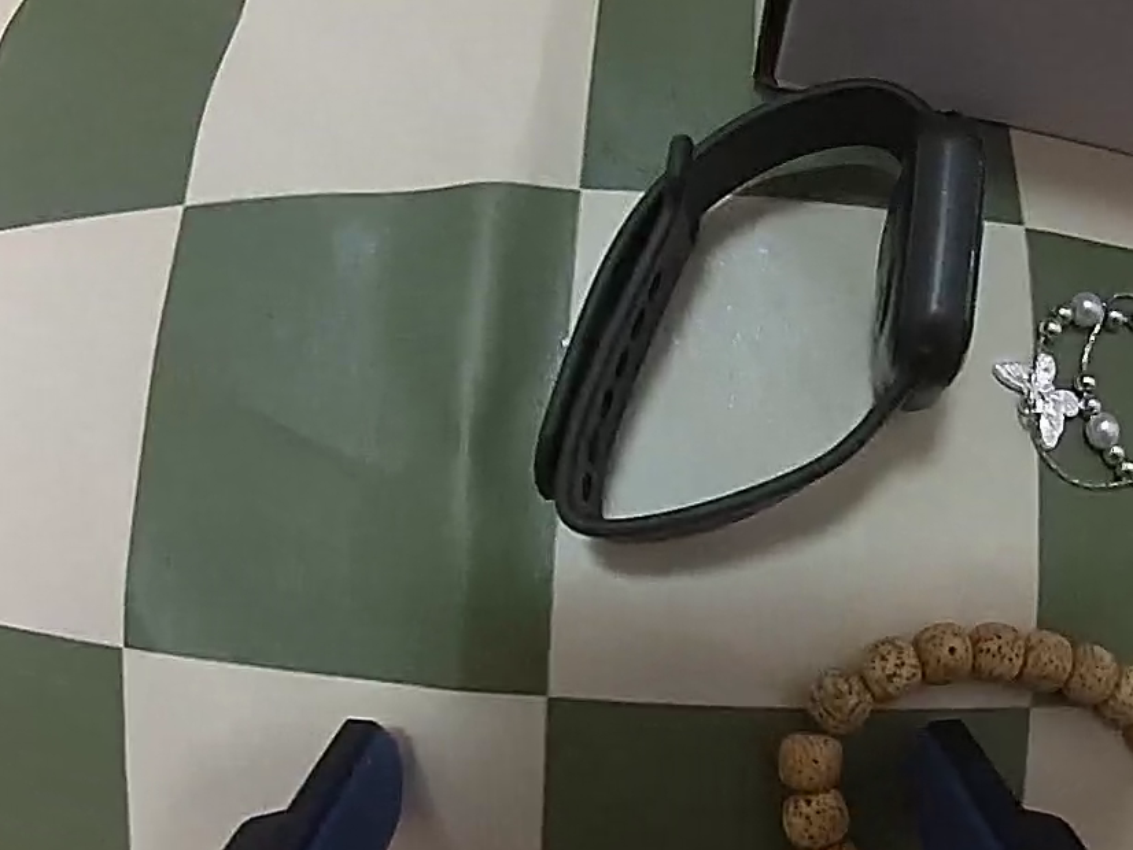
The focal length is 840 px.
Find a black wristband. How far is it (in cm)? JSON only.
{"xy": [930, 240], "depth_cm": 9.5}
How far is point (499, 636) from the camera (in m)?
0.123
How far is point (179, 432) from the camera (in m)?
0.126
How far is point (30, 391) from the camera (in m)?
0.127
